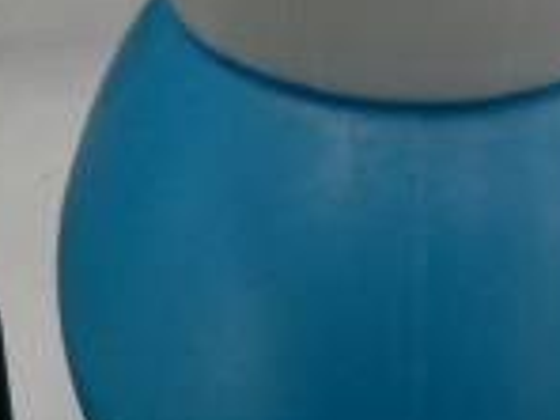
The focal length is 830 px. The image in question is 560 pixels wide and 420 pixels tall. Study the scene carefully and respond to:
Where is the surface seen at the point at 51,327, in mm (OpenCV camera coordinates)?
(-74, 38, 267)

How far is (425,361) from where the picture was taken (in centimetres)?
4.5

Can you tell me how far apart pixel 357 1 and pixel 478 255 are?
0.015 metres

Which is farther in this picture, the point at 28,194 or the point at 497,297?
the point at 28,194

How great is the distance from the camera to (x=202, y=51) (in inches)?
2.02

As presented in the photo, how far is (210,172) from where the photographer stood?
0.049 metres

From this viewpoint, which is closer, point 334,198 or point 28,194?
point 334,198

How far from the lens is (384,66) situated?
4.4cm

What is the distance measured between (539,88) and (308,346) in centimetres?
1.9

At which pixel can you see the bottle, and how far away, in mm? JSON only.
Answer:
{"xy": [399, 312], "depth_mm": 45}

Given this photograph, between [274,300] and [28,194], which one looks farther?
[28,194]

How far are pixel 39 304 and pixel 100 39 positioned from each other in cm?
17.0

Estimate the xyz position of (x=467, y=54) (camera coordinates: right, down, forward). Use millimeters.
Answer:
(10, -8, 43)

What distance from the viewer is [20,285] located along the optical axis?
0.922ft

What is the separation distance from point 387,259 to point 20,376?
0.755 ft

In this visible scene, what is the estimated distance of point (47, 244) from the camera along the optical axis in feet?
0.973

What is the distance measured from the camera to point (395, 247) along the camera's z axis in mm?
45

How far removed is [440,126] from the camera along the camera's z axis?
0.148 feet
